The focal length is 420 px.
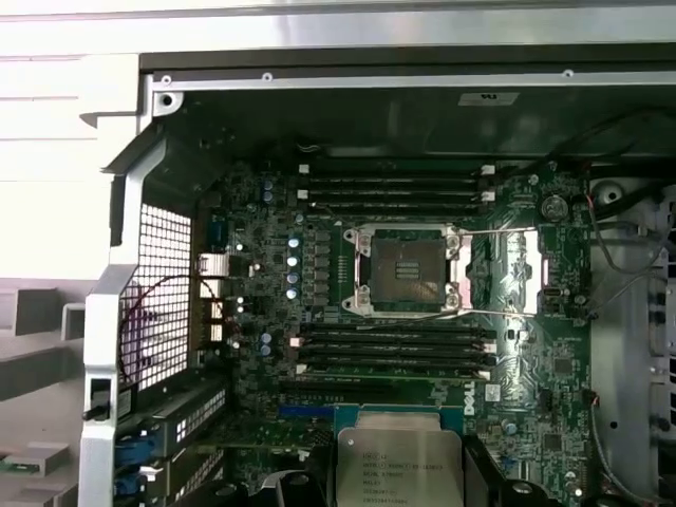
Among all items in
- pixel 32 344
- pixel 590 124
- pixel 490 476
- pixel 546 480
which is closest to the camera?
pixel 490 476

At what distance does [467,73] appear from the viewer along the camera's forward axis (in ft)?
0.621

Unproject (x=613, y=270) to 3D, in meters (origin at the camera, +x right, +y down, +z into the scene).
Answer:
(0.222, 0.010, 0.335)

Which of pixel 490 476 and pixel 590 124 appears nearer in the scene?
pixel 490 476

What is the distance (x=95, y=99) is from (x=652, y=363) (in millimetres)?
423

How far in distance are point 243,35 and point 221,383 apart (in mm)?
243

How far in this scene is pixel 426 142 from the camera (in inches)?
11.95

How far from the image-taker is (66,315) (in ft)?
1.073

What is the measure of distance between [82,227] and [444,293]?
325 millimetres

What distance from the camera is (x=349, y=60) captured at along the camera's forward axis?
0.192 meters

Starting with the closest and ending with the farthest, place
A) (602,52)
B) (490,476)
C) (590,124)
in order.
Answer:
(490,476) < (602,52) < (590,124)

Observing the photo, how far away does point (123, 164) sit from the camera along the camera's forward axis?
0.211 m

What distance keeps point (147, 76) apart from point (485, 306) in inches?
10.83

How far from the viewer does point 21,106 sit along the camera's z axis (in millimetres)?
388

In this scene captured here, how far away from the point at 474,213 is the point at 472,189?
0.019m

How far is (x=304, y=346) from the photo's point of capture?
329 mm

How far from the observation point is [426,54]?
7.48 inches

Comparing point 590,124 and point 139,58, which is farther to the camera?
point 590,124

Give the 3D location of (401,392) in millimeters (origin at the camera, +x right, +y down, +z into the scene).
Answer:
(50, 106, 331)

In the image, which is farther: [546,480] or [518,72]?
[546,480]

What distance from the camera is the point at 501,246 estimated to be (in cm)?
32.9

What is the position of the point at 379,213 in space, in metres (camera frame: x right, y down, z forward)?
(0.033, -0.036, 0.334)

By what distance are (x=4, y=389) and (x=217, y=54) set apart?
29.1 cm
